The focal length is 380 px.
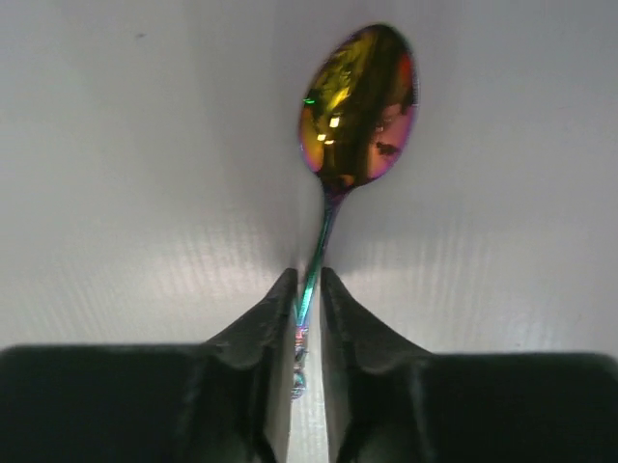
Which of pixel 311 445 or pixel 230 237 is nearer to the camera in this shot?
pixel 230 237

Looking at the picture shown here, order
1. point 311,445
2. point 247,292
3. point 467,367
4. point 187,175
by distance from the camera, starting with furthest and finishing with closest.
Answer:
point 311,445
point 247,292
point 187,175
point 467,367

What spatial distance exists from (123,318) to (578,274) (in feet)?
0.617

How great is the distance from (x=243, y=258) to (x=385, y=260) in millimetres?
55

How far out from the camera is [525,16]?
110 millimetres

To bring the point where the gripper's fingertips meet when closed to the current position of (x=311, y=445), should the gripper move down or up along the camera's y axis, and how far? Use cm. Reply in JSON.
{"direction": "down", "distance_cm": 9.5}

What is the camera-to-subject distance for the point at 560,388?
0.104ft

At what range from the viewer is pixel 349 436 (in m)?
0.066

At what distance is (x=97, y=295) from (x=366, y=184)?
11.8 cm

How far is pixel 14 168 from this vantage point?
13.1cm

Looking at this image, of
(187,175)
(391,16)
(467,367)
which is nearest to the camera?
(467,367)

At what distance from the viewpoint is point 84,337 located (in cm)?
16.5

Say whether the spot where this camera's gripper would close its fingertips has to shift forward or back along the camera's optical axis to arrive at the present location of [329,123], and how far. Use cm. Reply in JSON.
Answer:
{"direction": "back", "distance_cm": 3.1}

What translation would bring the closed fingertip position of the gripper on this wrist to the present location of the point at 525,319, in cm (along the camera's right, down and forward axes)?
(9.2, 2.1, 0.9)

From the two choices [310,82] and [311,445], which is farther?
[311,445]

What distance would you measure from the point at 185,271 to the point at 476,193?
114 millimetres

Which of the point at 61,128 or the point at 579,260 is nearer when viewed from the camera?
the point at 61,128

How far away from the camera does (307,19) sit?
0.111 meters

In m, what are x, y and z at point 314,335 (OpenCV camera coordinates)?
(0.001, 0.045, 0.162)

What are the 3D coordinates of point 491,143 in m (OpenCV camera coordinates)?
(0.061, -0.030, 0.126)

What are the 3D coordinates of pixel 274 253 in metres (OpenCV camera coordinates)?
(-0.014, 0.008, 0.145)

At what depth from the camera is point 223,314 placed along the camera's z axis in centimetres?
15.8

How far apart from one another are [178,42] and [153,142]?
0.108ft

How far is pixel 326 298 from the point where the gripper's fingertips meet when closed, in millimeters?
39

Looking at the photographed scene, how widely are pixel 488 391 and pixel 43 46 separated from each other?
14.6 cm

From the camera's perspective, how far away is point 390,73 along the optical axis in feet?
0.371

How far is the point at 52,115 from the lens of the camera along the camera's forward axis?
12.3 cm
